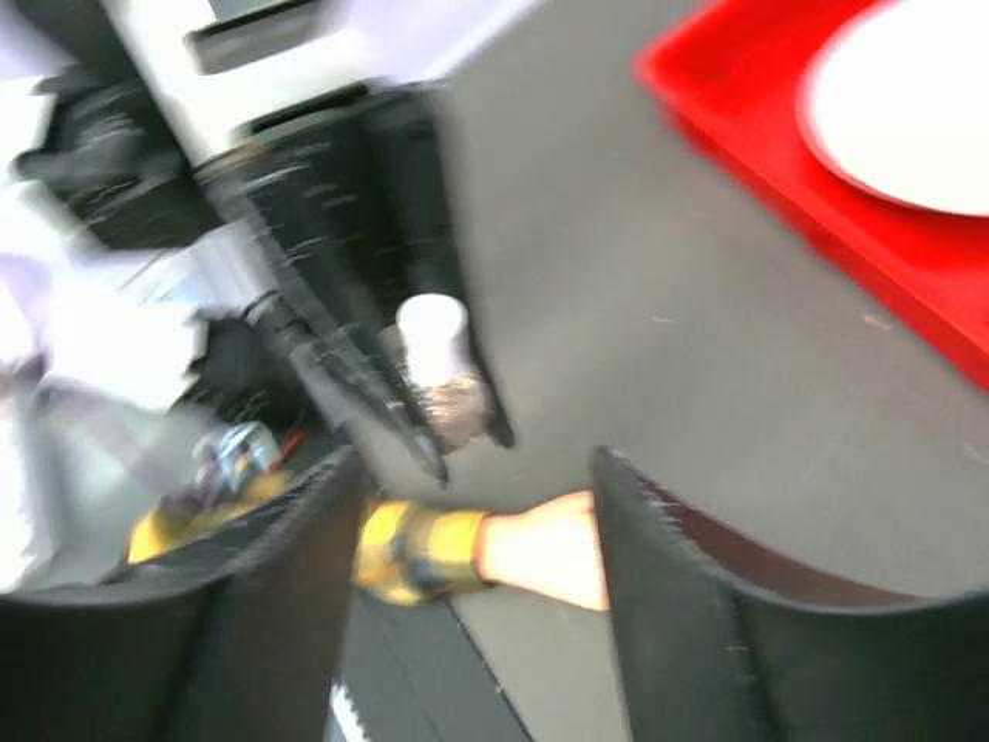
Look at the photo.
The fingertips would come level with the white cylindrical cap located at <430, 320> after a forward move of 4.7 centimeters.
